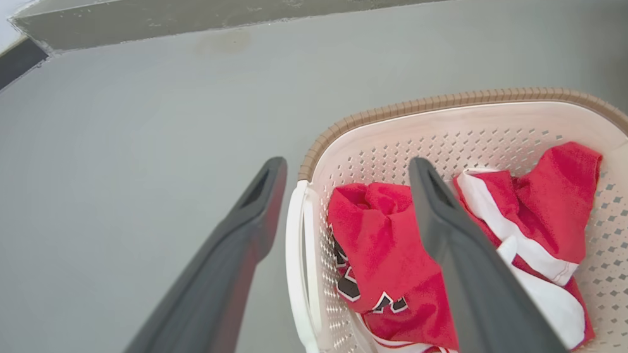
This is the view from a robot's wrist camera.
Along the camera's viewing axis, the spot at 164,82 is 48 cm out.
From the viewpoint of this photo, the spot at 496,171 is 32 cm away.
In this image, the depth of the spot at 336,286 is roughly 27 cm.
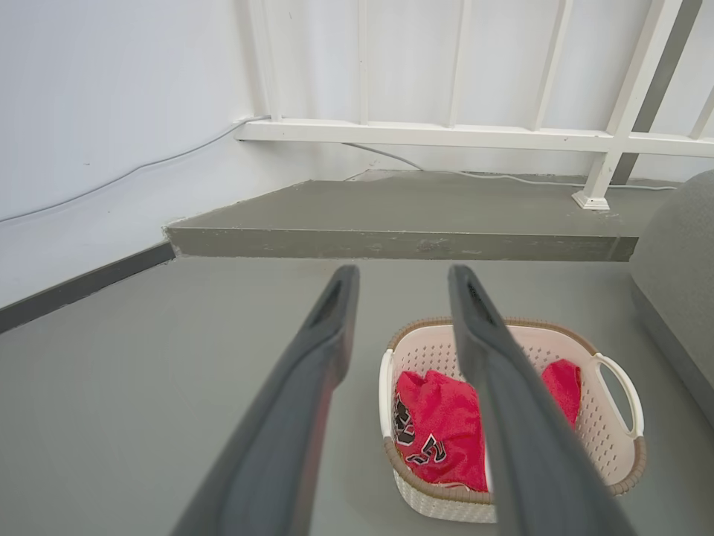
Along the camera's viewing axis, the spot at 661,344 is 55 cm out.
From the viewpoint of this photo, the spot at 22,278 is 68 cm away.
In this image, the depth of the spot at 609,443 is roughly 39 cm.
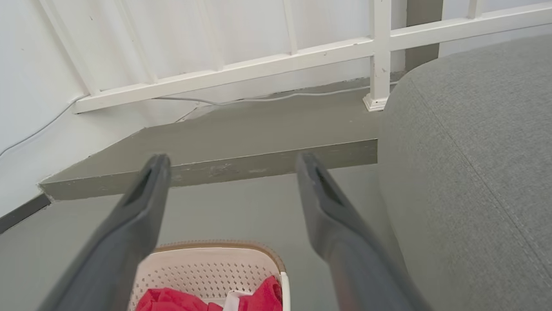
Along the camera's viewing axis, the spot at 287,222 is 70 cm out.
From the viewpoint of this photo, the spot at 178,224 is 74 cm away.
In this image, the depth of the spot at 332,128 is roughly 83 cm.
